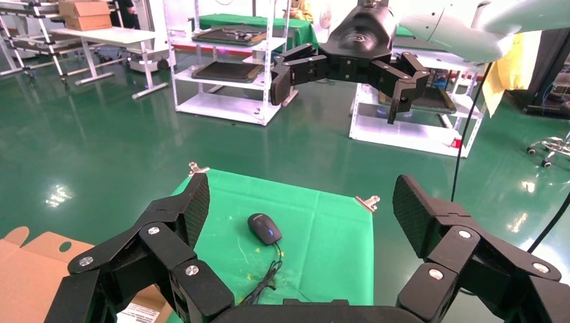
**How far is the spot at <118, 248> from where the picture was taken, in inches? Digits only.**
3.8

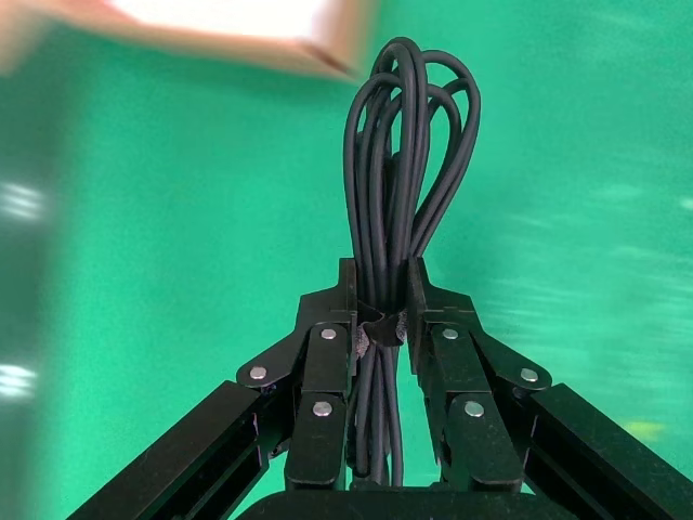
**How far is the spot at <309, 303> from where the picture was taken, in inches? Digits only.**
5.4

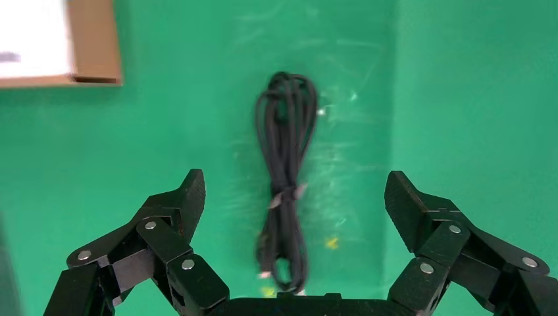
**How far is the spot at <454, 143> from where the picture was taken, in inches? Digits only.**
9.7

